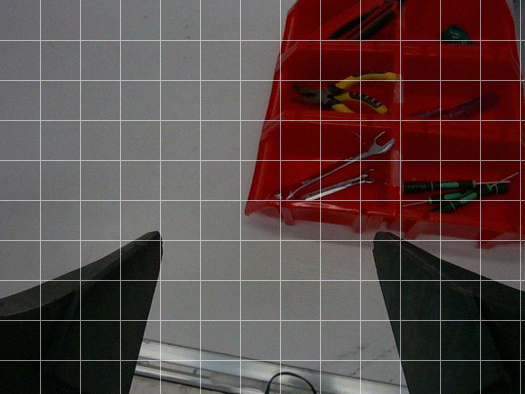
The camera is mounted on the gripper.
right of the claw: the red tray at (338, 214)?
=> yes
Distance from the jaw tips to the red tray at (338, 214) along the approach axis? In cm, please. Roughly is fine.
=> approx. 17 cm
